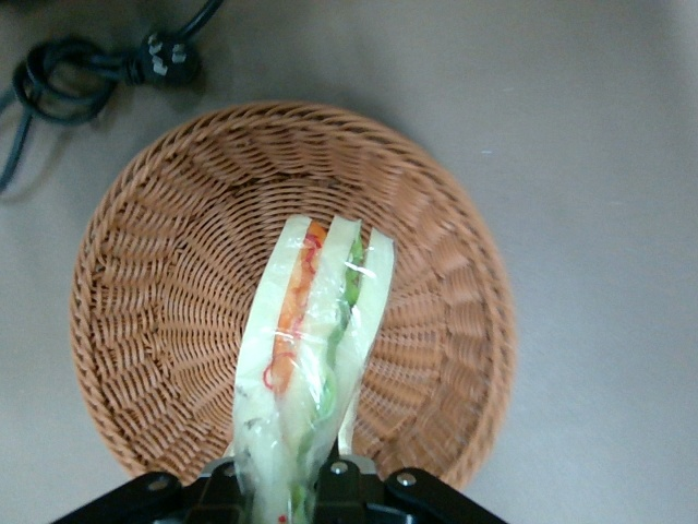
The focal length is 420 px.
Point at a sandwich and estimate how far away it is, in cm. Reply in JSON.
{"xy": [314, 349], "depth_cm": 12.6}
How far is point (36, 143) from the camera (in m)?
0.34
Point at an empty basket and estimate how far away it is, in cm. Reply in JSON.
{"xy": [142, 328], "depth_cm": 31.8}
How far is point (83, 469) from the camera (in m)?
0.36
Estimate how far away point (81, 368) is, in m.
0.29
